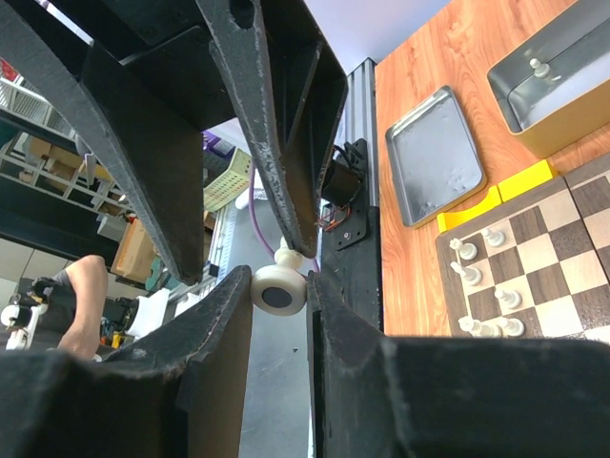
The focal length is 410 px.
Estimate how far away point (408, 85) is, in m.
0.674
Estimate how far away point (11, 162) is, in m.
3.772
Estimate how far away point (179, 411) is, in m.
0.060
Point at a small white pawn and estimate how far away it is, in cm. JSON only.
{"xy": [467, 248], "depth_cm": 42.3}
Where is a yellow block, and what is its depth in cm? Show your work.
Pixel: (450, 219)
Opposite edges: (439, 225), (498, 193)
Size in pixels = sqrt((498 - 439)^2 + (225 - 193)^2) = 67 px
Physical size: about 7.2 cm
Distance = focal length * physical size / size in pixels = 410 * 7.2 / 67 = 44.1 cm
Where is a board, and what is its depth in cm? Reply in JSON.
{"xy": [599, 258], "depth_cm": 32.6}
